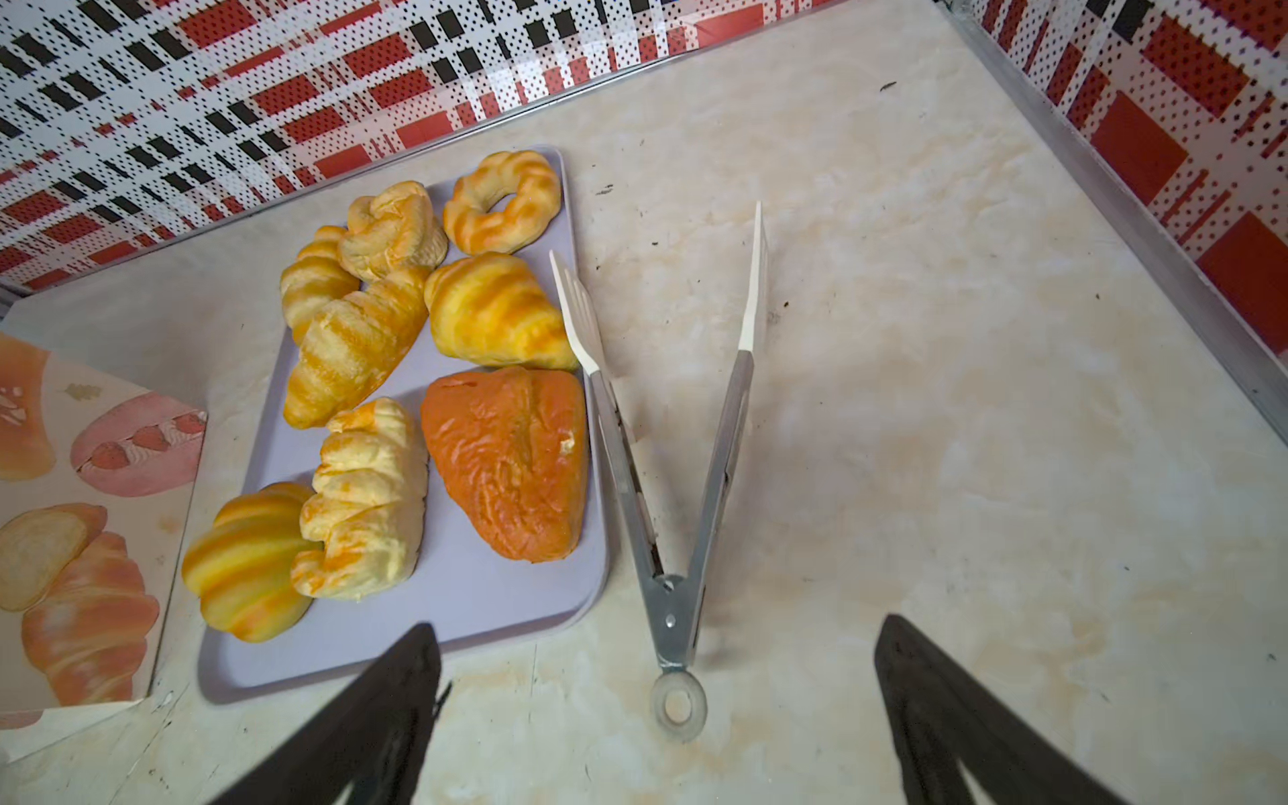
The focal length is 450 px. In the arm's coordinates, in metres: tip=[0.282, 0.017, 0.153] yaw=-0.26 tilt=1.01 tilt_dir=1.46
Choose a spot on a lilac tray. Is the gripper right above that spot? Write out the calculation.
Lilac tray: pixel (490, 599)
Going straight down, the gripper lands at: (721, 663)
Error right in the picture ~ -0.128 m
Error up in the picture ~ 0.031 m
Picture right, in the arm's axes = (cos(yaw), sin(yaw)) = (cos(-0.26), sin(-0.26)) = (0.966, -0.257)
Picture up, in the arm's axes = (-sin(yaw), cos(yaw)) = (0.257, 0.966)
Move = error right * picture right + error up * picture up = -0.128 * (0.966, -0.257) + 0.031 * (0.257, 0.966) = (-0.116, 0.063) m
Target = tip + move = (0.282, 0.017) + (-0.116, 0.063) = (0.166, 0.080) m
Length of the move = sqrt((-0.116)**2 + 0.063**2) = 0.132 m
Lined up (within 0.02 m)? 0.132 >= 0.02, so no
